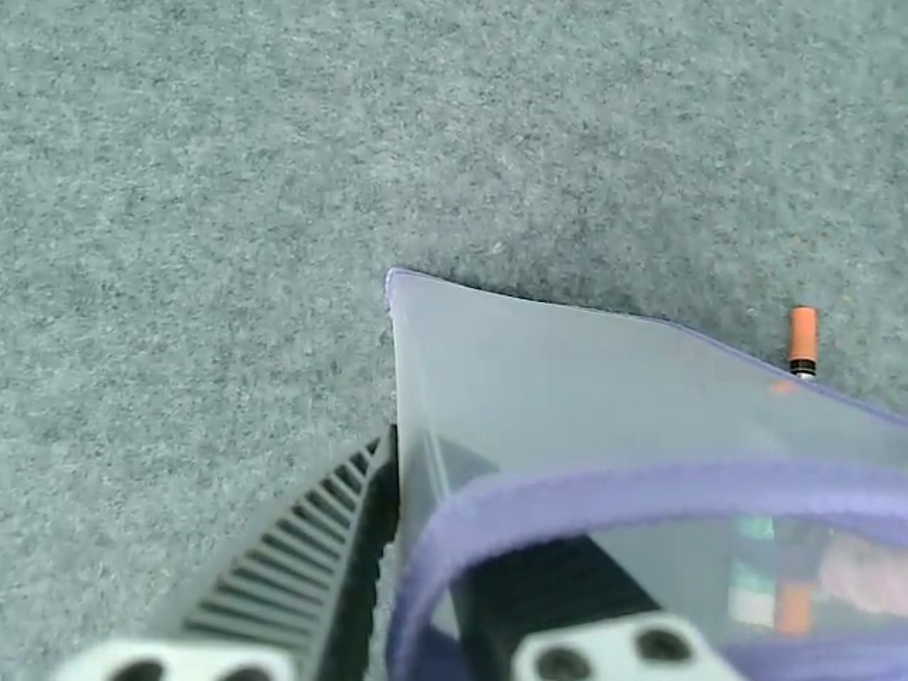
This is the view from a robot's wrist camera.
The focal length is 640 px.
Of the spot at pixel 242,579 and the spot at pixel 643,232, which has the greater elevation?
spot at pixel 242,579
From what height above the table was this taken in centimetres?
27.6
